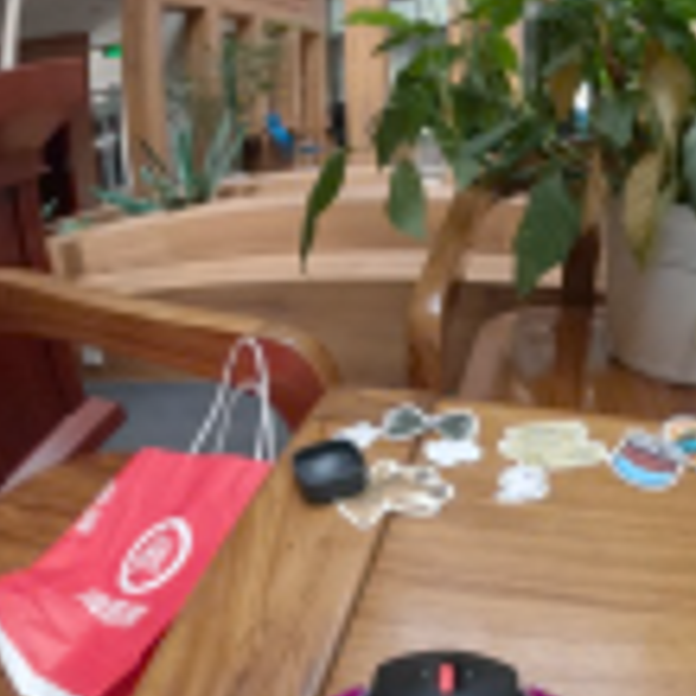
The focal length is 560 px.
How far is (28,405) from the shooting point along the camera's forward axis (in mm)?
1307

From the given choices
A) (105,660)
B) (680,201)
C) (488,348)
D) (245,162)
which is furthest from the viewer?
(245,162)

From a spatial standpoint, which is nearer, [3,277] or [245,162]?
[3,277]

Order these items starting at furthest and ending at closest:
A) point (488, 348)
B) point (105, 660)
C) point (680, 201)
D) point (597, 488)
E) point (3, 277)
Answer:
1. point (488, 348)
2. point (3, 277)
3. point (680, 201)
4. point (105, 660)
5. point (597, 488)

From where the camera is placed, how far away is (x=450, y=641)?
20.9cm

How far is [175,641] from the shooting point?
222mm

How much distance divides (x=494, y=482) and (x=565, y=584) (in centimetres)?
8.6

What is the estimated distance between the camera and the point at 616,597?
21.7cm

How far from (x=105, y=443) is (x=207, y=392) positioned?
1.274ft

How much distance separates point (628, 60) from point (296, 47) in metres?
6.555

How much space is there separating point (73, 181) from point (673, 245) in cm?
620.8

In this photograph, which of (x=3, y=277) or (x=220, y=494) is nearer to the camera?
(x=220, y=494)

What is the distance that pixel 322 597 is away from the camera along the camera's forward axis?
9.41 inches

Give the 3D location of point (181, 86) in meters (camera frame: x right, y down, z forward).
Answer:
(-1.827, -2.873, 5.250)

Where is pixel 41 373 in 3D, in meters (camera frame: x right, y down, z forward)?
(-0.835, 0.015, 1.353)

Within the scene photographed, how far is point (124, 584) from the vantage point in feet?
1.424

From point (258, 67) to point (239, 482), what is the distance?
20.282ft

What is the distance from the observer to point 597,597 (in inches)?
8.64

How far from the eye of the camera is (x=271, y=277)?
150.5cm

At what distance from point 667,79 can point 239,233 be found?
1.667 metres

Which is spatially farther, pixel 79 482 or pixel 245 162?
pixel 245 162

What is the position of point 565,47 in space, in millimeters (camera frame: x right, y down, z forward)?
(247, -407, 604)

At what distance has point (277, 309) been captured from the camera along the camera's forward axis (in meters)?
1.505
